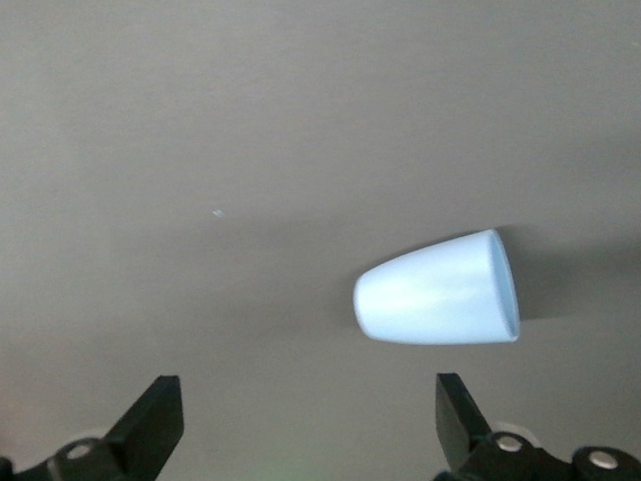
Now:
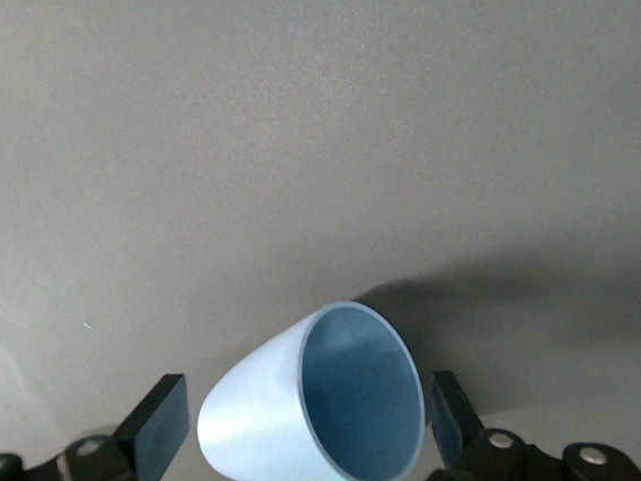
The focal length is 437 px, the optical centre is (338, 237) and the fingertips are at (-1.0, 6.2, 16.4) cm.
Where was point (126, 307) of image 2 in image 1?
[269, 206]
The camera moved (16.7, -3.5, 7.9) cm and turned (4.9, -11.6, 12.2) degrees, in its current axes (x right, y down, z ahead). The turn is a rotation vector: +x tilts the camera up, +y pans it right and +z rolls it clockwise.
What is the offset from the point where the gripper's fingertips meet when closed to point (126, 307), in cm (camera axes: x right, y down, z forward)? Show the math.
Match in image 1: (269, 206)
Lens distortion: small
Corrected for the turn = (269, 206) rotated by (-4.9, 11.6, -12.2) degrees = (357, 249)
Disparity in x = 357 − 126 = 231 px
Pixels from centre = 357 − 338 = 19 px
Depth = (focal length × move right − pixels from centre × move ahead) ÷ disparity = (437 × 16.7 − 19 × 7.9) ÷ 231 = (7297.9 − 150.1) ÷ 231 = 7147.8 ÷ 231 = 30.9 cm
Right of the camera ≈ -15.2 cm
Down from the camera ≈ 5.0 cm
Offset = (right, down, depth) − fingertips = (-15.2, 5.0, 30.9) − (-1.0, 6.2, 16.4) = (-14.2, -1.2, 14.5) cm
Is that point where the fingertips would close? no
